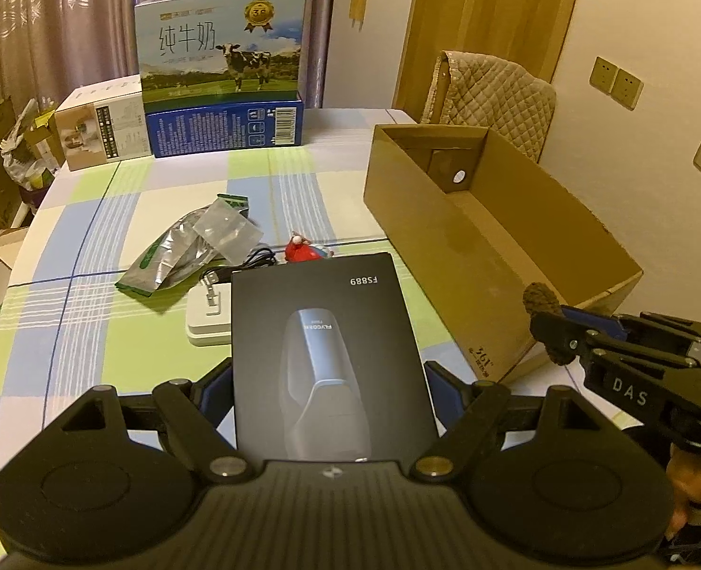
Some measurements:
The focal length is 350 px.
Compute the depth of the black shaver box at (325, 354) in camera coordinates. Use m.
0.135m

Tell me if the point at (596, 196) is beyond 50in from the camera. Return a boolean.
False

